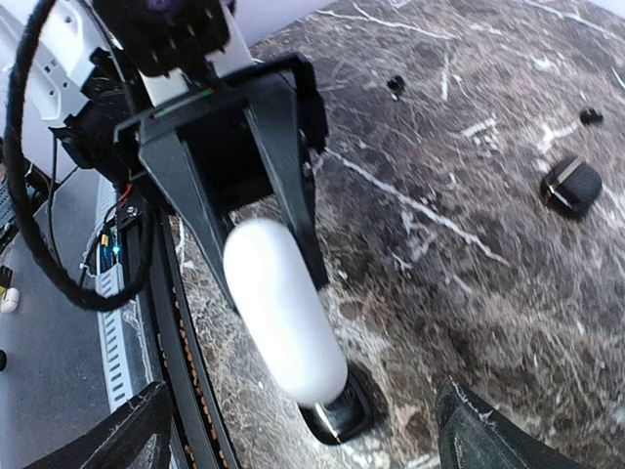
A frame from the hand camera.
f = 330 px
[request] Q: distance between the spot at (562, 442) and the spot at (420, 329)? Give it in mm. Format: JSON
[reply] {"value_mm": 128}
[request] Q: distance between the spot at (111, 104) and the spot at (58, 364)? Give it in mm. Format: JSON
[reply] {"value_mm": 324}
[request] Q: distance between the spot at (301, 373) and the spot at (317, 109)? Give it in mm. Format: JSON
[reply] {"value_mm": 120}
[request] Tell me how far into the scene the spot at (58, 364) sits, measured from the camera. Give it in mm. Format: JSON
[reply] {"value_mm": 321}
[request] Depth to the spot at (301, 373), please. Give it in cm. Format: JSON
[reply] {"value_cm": 9.8}
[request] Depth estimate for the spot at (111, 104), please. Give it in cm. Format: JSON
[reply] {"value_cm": 22.4}
